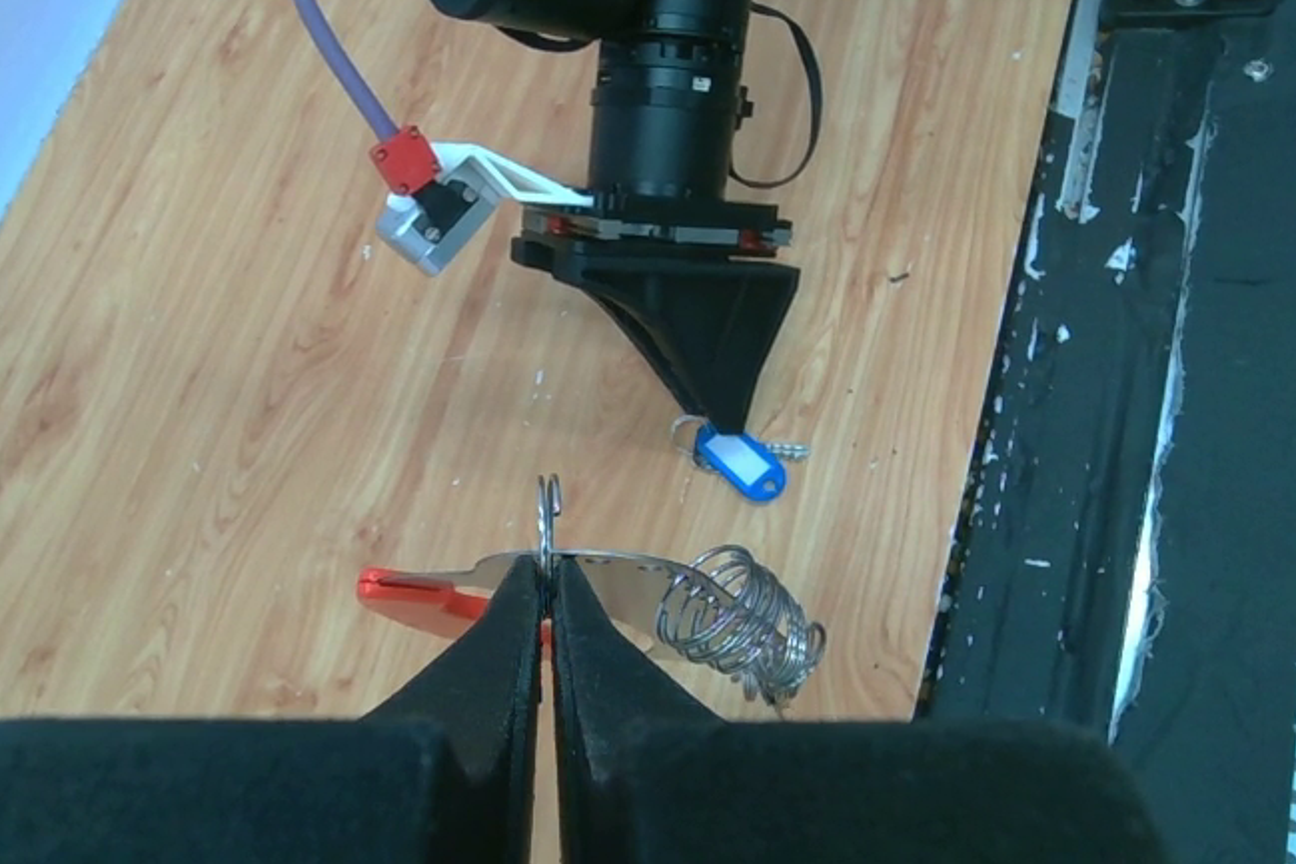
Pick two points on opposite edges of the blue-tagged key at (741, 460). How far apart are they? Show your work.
True size ~ 4.8 cm
Edge pixels: (699, 428), (782, 491)
Size in pixels = sqrt((782 - 699)**2 + (491 - 428)**2) = 104 px
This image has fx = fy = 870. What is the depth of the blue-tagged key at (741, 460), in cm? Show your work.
Depth = focal length * true size / size in pixels = 870 * 4.8 / 104 = 40.2 cm
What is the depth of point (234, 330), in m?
0.543
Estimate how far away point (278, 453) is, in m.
0.497
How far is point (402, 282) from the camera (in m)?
0.510
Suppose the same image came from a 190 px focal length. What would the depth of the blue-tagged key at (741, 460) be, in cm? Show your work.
Depth = focal length * true size / size in pixels = 190 * 4.8 / 104 = 8.8 cm
